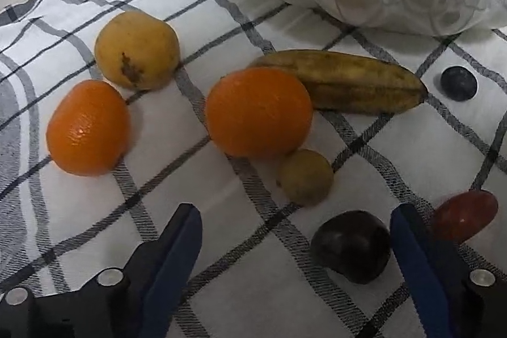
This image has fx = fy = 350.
In the camera's frame, what displacement brings the small brown fruit located at (307, 177) to where the dark blue berry located at (459, 81) is? Give left/right, up/down and forward/back.
[A] right: 85 mm, up: 43 mm and forward: 40 mm [B] right: 85 mm, down: 43 mm and forward: 40 mm [C] left: 85 mm, up: 43 mm and forward: 40 mm [D] left: 85 mm, down: 43 mm and forward: 40 mm
=> A
The dark plum stays put while the yellow fruit located at (136, 49) is moved to it. Is that move closer to the camera or farther from the camera?
[A] farther [B] closer
=> B
When the red fruit located at (467, 214) is moved to the dark blue berry, is the motion up or down in the image?
[A] up [B] down
=> A
